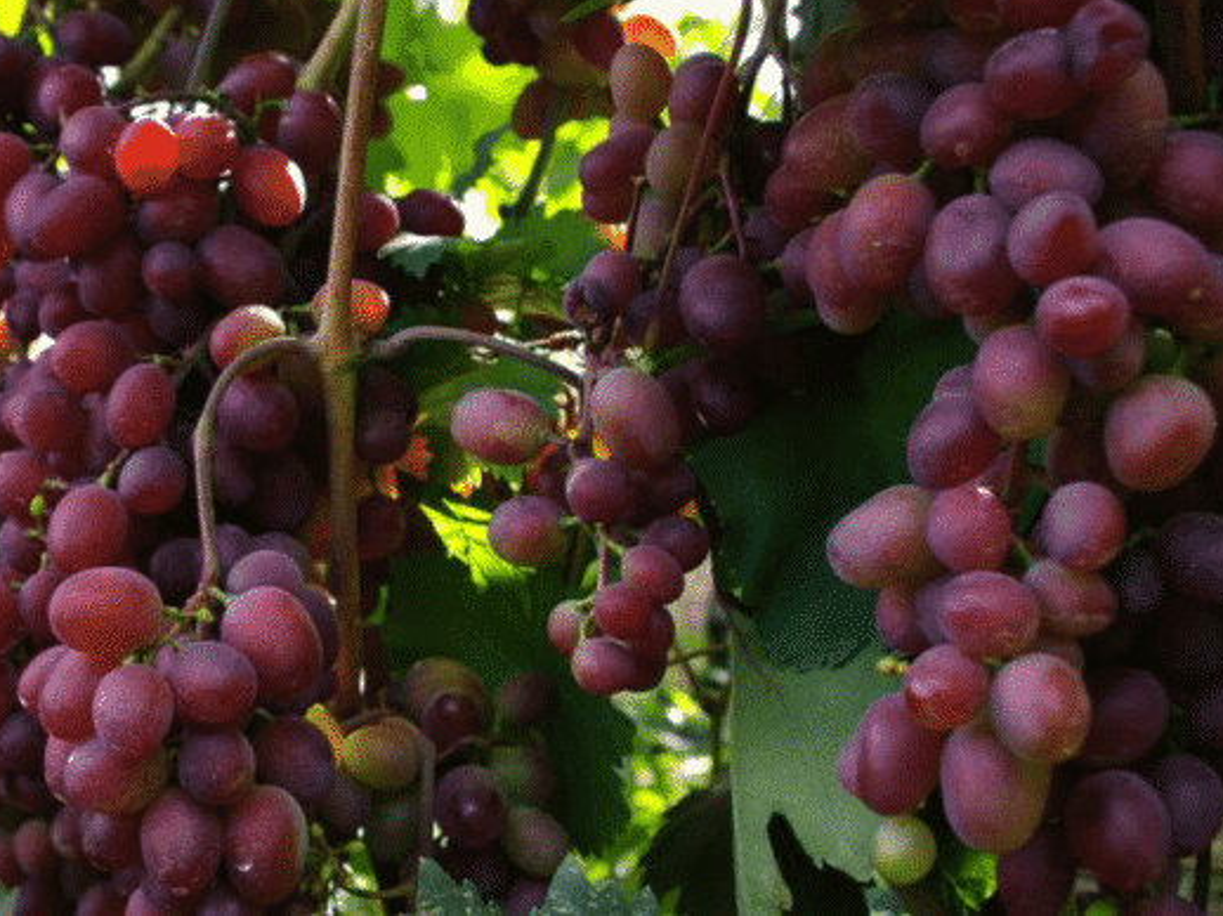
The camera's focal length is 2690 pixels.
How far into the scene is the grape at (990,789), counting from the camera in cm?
Maybe 50.9 cm.
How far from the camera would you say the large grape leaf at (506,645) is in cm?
Around 72.0 cm.
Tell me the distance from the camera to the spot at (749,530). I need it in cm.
The camera is 63.0 cm from the spot at (749,530).
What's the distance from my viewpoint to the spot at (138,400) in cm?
About 65.6 cm.
